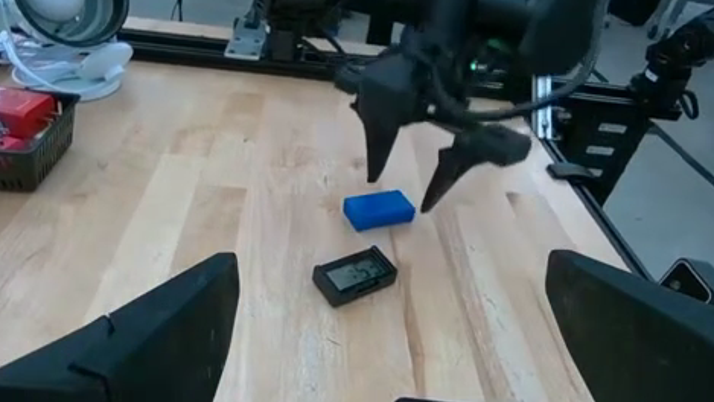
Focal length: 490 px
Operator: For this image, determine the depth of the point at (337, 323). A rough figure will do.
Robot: Approximately 37cm.
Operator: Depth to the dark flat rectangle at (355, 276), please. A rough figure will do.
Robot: Approximately 40cm.
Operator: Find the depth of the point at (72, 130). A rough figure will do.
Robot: Approximately 49cm.
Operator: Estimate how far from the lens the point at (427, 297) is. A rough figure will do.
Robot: Approximately 41cm.
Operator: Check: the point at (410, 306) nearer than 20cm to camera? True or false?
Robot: False.
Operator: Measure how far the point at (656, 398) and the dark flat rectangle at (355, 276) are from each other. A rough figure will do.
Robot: Approximately 33cm.
